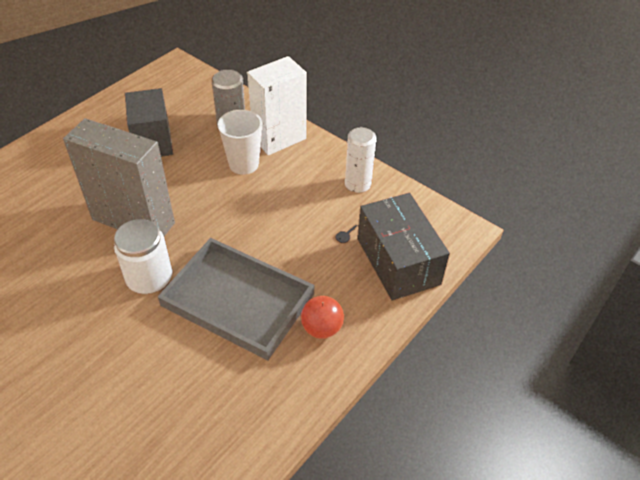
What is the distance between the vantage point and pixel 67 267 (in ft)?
4.017

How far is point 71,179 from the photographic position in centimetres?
137.3

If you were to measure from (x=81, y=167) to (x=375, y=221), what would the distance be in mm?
533

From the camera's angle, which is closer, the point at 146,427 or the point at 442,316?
the point at 146,427

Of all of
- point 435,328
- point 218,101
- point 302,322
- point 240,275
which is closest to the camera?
point 302,322

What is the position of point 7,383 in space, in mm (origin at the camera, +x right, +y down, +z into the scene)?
(-503, 231, 1069)

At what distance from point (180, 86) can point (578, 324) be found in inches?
60.67

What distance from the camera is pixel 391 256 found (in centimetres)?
113.5

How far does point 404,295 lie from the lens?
3.906 ft

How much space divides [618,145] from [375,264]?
6.855 feet

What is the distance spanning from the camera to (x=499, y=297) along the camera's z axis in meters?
2.336

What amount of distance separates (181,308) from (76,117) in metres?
0.622

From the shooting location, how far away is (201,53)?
3260 mm

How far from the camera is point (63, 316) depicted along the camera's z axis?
3.788ft

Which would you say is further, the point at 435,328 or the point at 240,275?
the point at 435,328

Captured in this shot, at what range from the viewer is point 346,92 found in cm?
308.0

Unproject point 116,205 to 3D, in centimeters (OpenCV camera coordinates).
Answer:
(-37.5, -6.4, 122.5)
